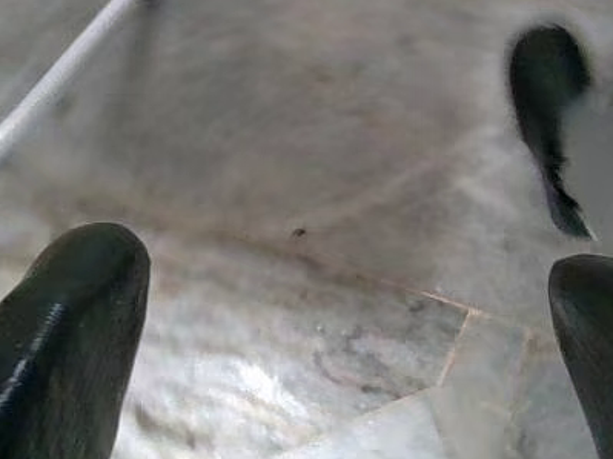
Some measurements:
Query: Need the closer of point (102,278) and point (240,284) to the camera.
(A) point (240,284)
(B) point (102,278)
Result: B
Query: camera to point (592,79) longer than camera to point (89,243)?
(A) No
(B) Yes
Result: B
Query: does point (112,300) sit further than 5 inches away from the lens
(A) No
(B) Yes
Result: A
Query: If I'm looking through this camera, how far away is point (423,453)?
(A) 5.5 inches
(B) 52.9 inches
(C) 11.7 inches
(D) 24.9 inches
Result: D
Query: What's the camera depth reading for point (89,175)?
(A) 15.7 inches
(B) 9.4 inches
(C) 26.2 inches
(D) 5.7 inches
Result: C
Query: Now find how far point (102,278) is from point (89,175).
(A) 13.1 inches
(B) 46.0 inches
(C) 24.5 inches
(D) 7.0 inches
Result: C
